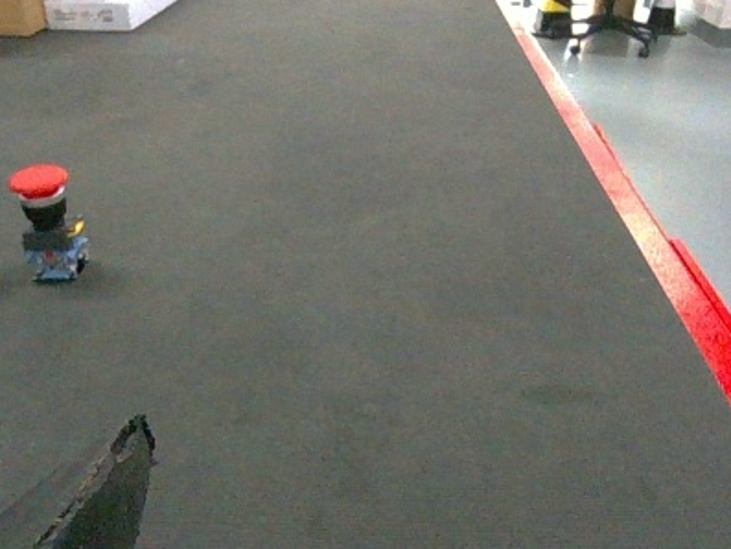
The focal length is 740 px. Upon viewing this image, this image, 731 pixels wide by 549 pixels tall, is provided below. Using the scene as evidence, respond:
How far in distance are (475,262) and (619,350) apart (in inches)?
5.41

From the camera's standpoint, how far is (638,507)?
0.36 meters

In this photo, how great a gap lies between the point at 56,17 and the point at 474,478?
109.0 cm

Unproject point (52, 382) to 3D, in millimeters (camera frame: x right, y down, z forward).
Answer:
(-185, 64, 440)

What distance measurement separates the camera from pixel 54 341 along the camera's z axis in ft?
1.55

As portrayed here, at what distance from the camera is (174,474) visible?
378 mm

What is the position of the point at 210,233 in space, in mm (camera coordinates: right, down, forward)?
(-125, -33, 603)

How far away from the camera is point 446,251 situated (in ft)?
1.90

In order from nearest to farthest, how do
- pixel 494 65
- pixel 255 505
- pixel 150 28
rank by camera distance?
pixel 255 505 → pixel 494 65 → pixel 150 28

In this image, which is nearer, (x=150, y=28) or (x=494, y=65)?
(x=494, y=65)

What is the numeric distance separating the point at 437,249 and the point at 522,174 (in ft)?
0.59

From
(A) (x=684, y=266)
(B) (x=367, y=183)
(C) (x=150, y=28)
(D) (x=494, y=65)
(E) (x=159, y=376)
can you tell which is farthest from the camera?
(C) (x=150, y=28)

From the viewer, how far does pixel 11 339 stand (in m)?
0.47

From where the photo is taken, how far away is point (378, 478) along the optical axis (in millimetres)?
376

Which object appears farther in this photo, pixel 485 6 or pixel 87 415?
pixel 485 6

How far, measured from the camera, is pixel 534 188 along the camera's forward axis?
686 mm

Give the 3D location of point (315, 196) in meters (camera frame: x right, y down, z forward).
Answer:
(-0.045, -0.070, 0.668)

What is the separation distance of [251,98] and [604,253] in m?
0.50

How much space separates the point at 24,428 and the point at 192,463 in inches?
3.96

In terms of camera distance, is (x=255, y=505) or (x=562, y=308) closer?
(x=255, y=505)

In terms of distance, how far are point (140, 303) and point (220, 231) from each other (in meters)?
0.12

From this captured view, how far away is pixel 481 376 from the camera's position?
0.45 meters

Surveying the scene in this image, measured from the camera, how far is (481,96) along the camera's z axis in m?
0.91
